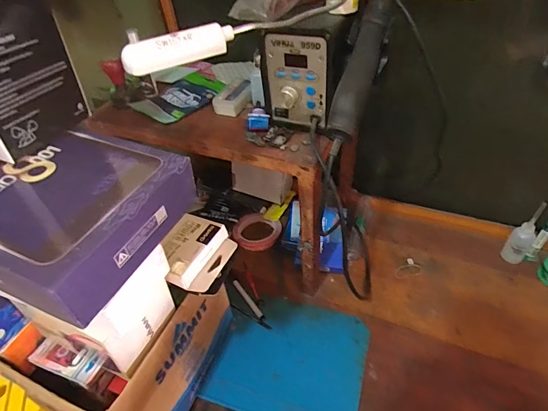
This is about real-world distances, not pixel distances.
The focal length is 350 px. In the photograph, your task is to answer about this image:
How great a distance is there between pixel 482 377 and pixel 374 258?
25.6cm

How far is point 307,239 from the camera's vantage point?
53.6cm

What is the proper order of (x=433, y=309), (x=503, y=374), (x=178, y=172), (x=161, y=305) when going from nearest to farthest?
(x=178, y=172), (x=161, y=305), (x=503, y=374), (x=433, y=309)

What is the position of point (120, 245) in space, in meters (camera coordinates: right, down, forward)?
(-0.101, 0.026, 0.233)

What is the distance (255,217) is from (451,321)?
1.424 feet

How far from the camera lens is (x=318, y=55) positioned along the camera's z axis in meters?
0.411

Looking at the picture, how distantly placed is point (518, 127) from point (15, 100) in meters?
0.832

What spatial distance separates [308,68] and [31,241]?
0.352 meters

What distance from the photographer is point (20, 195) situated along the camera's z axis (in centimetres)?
28.1

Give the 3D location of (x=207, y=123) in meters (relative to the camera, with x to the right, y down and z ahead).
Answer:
(-0.098, -0.120, 0.518)

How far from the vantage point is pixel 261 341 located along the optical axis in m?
0.603

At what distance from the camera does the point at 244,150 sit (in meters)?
0.475

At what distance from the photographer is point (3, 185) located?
0.853 feet

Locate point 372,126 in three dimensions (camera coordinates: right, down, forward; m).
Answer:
(0.221, -0.177, 0.790)

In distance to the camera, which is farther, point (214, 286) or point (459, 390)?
point (459, 390)

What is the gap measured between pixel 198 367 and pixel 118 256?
36.3cm

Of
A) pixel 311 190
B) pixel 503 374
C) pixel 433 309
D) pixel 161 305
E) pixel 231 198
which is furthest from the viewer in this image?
pixel 231 198

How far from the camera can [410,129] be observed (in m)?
0.791

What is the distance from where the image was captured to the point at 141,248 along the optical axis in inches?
10.05

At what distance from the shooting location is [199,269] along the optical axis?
1.392 ft

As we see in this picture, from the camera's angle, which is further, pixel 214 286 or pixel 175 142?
pixel 175 142

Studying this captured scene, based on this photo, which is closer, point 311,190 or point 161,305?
point 161,305

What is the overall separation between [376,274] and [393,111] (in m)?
0.364
